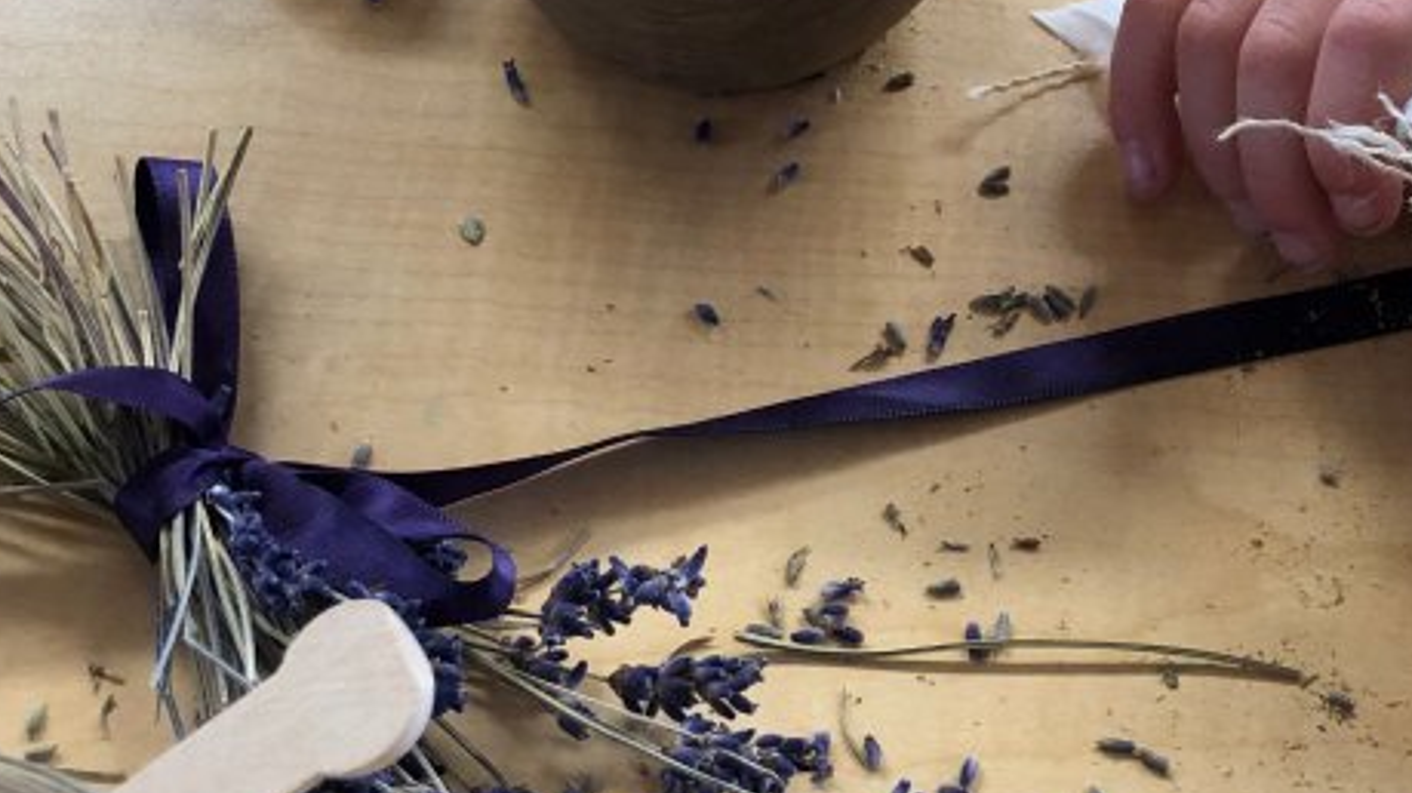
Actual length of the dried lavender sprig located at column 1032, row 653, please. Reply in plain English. Judging from the image, the dried lavender sprig located at column 1032, row 653 is about 90 mm long.
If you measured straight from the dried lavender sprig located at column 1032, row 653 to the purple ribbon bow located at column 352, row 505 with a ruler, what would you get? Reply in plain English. The distance separating the dried lavender sprig located at column 1032, row 653 and the purple ribbon bow located at column 352, row 505 is roughly 109 mm.
